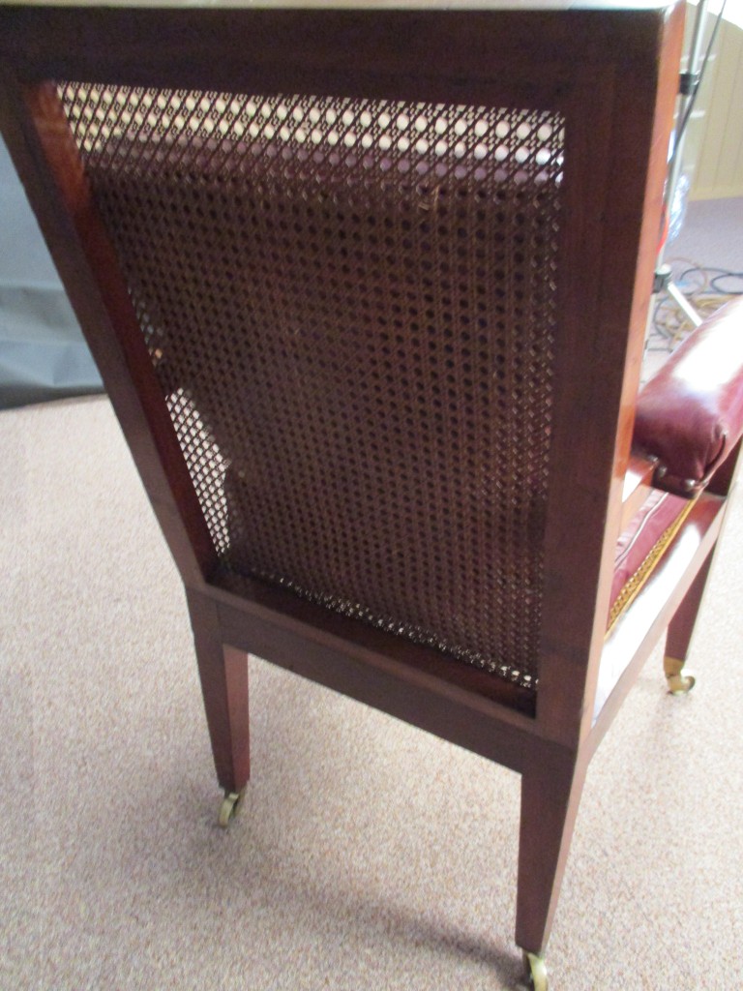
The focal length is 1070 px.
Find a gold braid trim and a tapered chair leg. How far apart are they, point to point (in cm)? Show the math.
Gold braid trim: at (646, 567), depth ≈ 134.1 cm
Tapered chair leg: at (222, 701), depth ≈ 149.2 cm
Gap across the image ≈ 58.9 cm
Depth gap = 149.2 - 134.1 = 15.1 cm
Straight-line distance = √(gap across the image² + depth gap²) = √(58.9² + 15.1²) = 60.8 cm
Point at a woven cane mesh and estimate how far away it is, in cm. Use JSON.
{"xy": [351, 341], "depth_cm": 100.4}
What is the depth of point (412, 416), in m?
1.03
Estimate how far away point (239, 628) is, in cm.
137.9
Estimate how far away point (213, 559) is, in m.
1.34
